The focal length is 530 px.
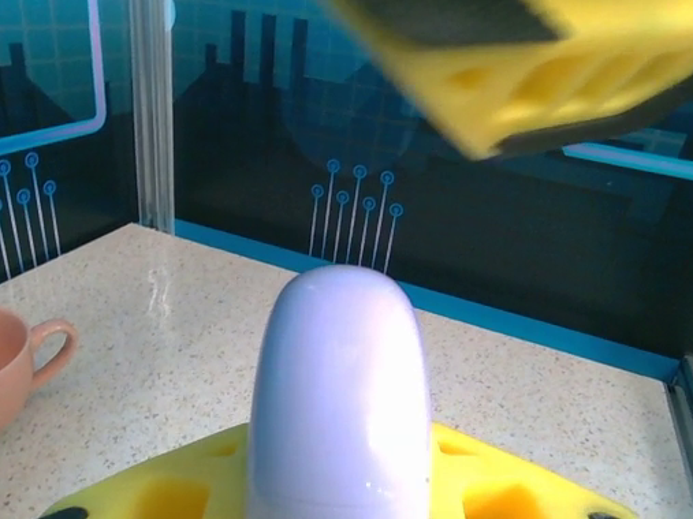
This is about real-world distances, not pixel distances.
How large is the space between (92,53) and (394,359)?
0.708m

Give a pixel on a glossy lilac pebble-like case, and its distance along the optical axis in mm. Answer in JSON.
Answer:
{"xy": [336, 437], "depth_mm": 52}

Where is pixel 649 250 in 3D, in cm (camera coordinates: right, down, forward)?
(33.4, -1.0, 59.4)

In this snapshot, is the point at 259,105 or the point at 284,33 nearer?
the point at 284,33

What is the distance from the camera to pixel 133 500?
2.45 inches

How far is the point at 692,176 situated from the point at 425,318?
1.025 ft

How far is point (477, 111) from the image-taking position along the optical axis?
0.066 metres

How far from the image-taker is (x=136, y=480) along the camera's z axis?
0.066m

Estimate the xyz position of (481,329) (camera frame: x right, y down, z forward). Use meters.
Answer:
(0.155, 0.081, 0.616)

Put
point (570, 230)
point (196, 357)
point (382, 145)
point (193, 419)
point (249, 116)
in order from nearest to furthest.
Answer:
point (193, 419)
point (196, 357)
point (570, 230)
point (382, 145)
point (249, 116)

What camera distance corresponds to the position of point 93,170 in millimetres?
683

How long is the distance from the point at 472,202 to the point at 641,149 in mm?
184

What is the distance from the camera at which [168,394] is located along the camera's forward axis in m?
0.463

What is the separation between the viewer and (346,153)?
678mm

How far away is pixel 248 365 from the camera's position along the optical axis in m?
0.512

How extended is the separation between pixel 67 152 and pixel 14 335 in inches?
12.36

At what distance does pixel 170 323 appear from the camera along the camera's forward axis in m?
0.558

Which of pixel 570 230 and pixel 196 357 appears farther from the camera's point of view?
pixel 570 230
